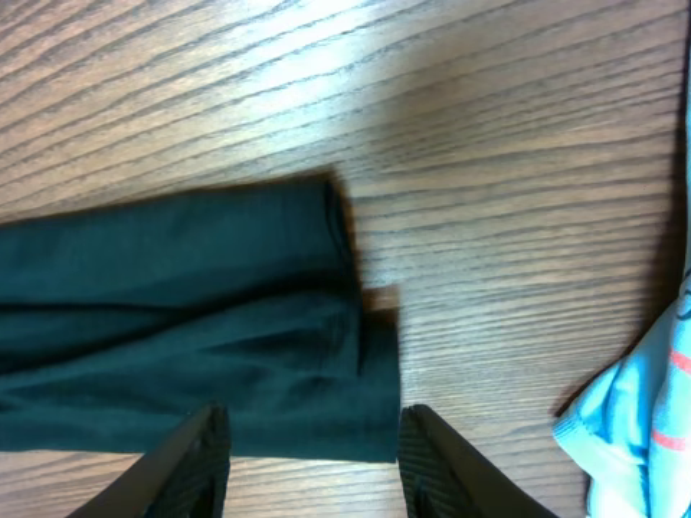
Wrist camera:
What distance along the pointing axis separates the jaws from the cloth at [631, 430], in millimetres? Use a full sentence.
In the pointing direction, the distance still to close between the jaws and the cloth at [631, 430] is 103 mm.
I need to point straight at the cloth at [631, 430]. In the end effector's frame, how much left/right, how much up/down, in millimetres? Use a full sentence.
The sideways and vertical offset from the gripper's axis to the cloth at [631, 430] is 158 mm right and 104 mm down.
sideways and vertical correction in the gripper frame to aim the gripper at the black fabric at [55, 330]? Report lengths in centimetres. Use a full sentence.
To center the black fabric at [55, 330] on the tool axis, the gripper moves 15.4 cm left and 8.3 cm down.
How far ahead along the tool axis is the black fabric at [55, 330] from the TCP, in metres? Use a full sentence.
Depth-wise, along the approach, the black fabric at [55, 330] lies in front of the fingers by 0.160 m.
